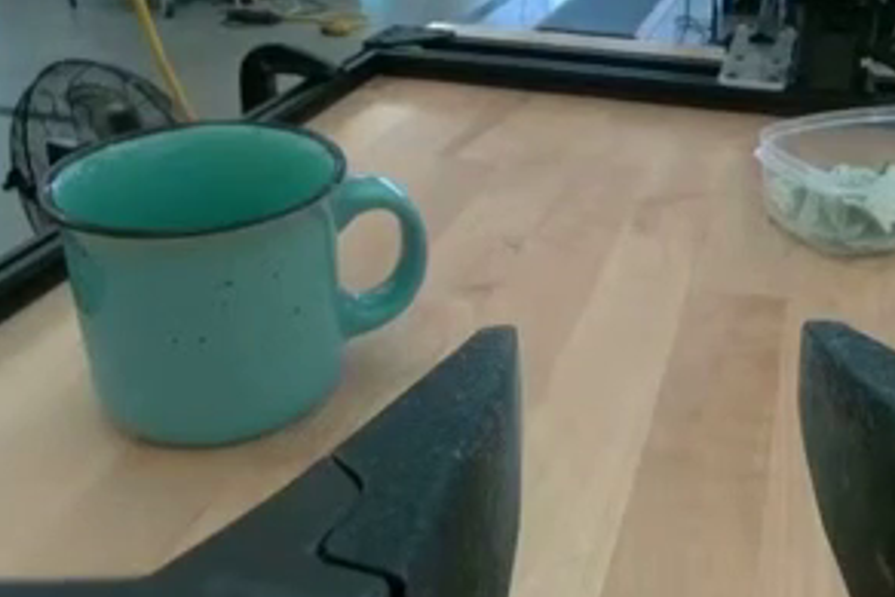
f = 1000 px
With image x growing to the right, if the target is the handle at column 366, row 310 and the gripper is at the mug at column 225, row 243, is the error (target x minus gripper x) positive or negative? positive
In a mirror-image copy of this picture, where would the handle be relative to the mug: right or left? left
